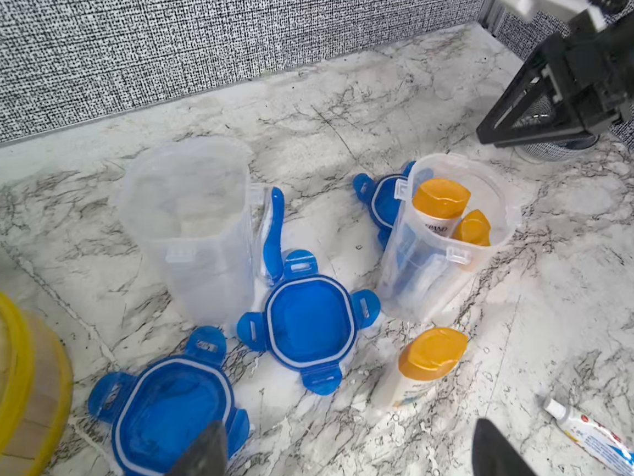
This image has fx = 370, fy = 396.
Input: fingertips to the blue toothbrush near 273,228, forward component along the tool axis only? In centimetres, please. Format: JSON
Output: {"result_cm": 26.3}
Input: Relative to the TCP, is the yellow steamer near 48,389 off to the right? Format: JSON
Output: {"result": false}
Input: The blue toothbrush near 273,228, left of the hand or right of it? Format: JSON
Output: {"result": "left"}
